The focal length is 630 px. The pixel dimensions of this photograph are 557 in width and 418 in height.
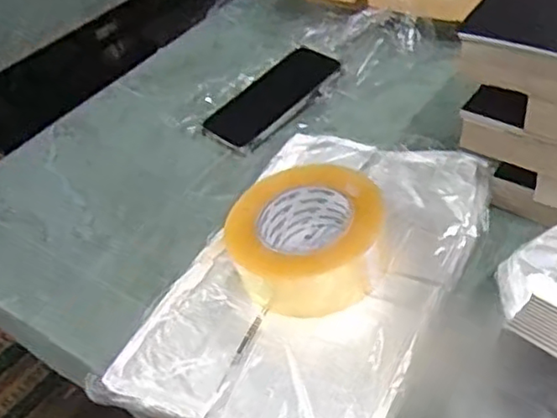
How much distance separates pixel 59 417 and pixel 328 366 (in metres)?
1.231

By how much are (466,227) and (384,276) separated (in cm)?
8.7

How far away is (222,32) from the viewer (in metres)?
0.965

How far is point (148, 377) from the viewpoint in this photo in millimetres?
525

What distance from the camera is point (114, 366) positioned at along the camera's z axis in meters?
0.546

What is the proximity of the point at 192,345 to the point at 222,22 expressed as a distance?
595 mm

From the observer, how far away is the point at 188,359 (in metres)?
0.521

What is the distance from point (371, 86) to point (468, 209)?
251 millimetres

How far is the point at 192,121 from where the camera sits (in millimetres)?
784

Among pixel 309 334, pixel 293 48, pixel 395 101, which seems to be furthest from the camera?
pixel 293 48

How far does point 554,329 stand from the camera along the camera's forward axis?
0.264 meters

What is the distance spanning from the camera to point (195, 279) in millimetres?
587

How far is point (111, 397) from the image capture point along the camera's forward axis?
0.519 metres

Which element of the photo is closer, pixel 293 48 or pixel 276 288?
pixel 276 288

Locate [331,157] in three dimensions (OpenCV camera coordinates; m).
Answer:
(0.055, -0.050, 0.633)

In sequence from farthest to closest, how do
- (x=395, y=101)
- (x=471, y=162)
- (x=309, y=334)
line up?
(x=395, y=101), (x=471, y=162), (x=309, y=334)

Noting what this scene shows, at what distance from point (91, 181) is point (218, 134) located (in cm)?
15.6

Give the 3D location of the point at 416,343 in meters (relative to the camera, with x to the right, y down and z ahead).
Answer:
(0.108, 0.106, 0.481)

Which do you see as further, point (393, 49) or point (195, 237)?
point (393, 49)

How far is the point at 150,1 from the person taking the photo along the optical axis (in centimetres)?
160.5

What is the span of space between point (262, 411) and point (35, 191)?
0.451 metres

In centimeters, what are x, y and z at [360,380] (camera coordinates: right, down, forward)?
(6.1, 12.9, 46.4)
